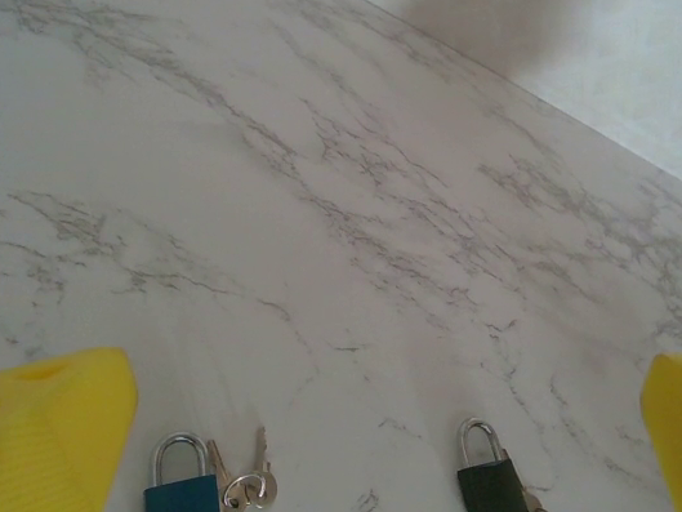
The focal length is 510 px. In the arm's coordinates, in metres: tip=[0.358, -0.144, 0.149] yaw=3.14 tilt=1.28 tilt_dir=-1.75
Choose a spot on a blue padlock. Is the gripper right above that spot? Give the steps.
Blue padlock: pixel (183, 504)
Where the gripper would land: (206, 506)
Error right in the picture: about -0.008 m
Error up in the picture: about -0.001 m
Picture right, in the arm's axes = (cos(yaw), sin(yaw)) = (cos(3.14), sin(3.14)) = (-1.000, 0.002)
Picture up, in the arm's axes = (-sin(yaw), cos(yaw)) = (-0.002, -1.000)
Move = error right * picture right + error up * picture up = -0.008 * (-1.000, 0.002) + (-0.001) * (-0.002, -1.000) = (0.008, 0.001) m
New position = tip + move = (0.358, -0.144) + (0.008, 0.001) = (0.366, -0.143) m
Distance to move = sqrt(0.008^2 + 0.001^2) = 0.008 m
Lined up (within 0.02 m)? 0.008 < 0.02, so yes
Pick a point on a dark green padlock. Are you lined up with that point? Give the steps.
Dark green padlock: pixel (493, 492)
Where the gripper would land: (206, 506)
Error right in the picture: about 0.131 m
Error up in the picture: about 0.021 m
Picture right, in the arm's axes = (cos(yaw), sin(yaw)) = (cos(3.14), sin(3.14)) = (-1.000, 0.002)
Picture up, in the arm's axes = (-sin(yaw), cos(yaw)) = (-0.002, -1.000)
Move = error right * picture right + error up * picture up = 0.131 * (-1.000, 0.002) + 0.021 * (-0.002, -1.000) = (-0.131, -0.021) m
New position = tip + move = (0.358, -0.144) + (-0.131, -0.021) = (0.227, -0.165) m
Distance to move = sqrt((-0.131)^2 + (-0.021)^2) = 0.133 m
Lined up (within 0.02 m)? 0.133 >= 0.02, so no
